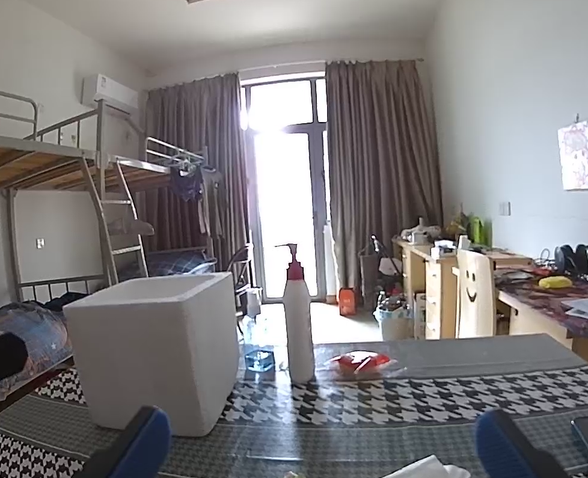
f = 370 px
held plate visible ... no
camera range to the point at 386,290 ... 10.8 feet
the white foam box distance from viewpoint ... 1.2 feet
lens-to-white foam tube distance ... no white foam tube visible
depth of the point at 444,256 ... 6.0 feet
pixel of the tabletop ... 442,395
